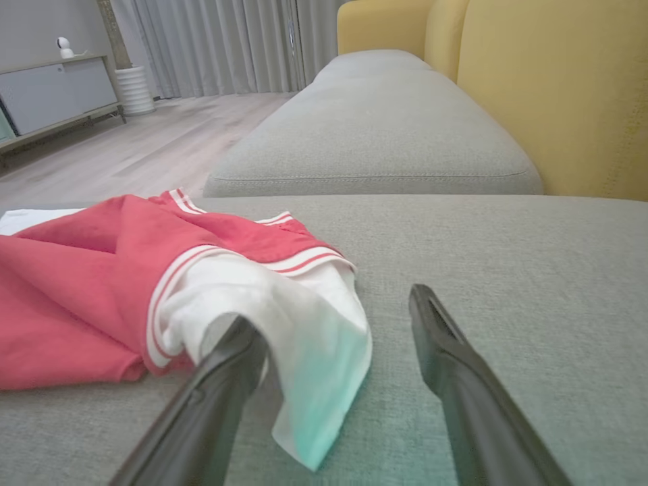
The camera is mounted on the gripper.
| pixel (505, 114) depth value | 759 mm |
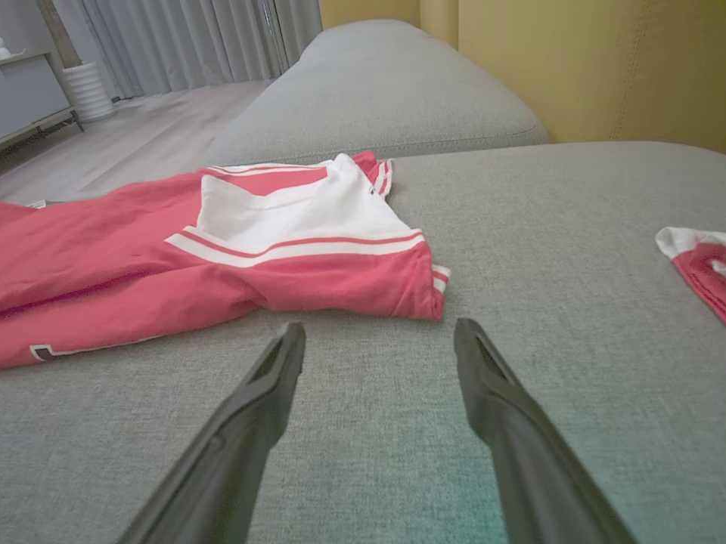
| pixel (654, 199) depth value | 253 mm |
